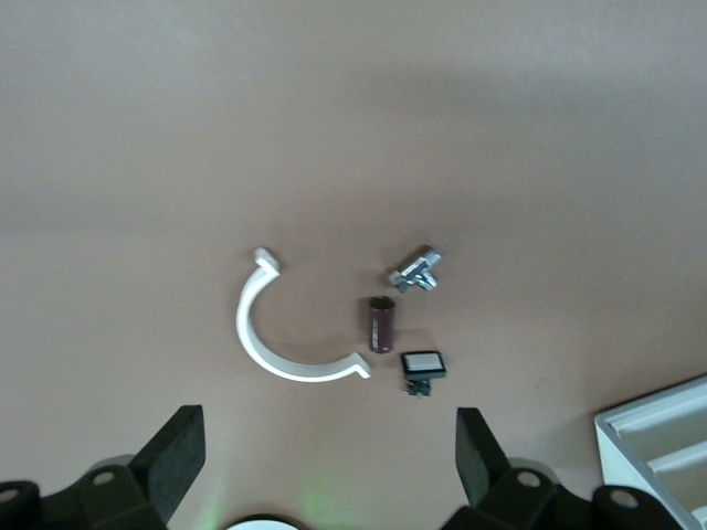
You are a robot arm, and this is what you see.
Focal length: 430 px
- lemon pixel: Not visible
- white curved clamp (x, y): (257, 347)
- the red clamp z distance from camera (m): Not found
